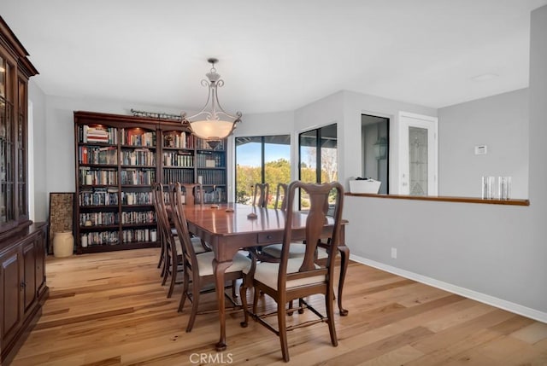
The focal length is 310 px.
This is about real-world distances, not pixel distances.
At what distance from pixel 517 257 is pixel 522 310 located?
0.43 m

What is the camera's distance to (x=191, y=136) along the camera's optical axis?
18.4ft

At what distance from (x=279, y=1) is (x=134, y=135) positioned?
147 inches

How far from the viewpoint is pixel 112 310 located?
2.63m

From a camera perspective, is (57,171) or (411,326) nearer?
(411,326)

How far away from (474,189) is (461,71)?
7.33 ft

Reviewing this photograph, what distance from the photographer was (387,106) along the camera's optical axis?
4.98 metres

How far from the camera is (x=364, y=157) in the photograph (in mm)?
5086

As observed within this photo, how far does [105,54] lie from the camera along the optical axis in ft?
10.7

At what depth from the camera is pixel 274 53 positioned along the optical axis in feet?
10.8

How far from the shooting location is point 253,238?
7.00ft

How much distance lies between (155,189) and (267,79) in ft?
6.69

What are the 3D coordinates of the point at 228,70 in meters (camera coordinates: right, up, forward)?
(-0.55, 1.37, 3.75)

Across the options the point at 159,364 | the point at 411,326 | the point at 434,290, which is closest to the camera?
the point at 159,364

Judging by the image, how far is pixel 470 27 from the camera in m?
2.73

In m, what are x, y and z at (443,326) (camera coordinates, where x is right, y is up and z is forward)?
(1.29, -1.09, 2.34)

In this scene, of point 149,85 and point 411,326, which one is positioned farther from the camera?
point 149,85

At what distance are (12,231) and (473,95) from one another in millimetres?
5884

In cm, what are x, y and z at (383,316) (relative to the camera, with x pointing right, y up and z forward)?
(89, -109, 249)

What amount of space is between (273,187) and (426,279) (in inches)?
136

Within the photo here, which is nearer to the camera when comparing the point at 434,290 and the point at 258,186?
the point at 434,290

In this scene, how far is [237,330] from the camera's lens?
7.47ft

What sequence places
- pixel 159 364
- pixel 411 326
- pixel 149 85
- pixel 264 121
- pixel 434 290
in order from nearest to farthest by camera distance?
pixel 159 364, pixel 411 326, pixel 434 290, pixel 149 85, pixel 264 121
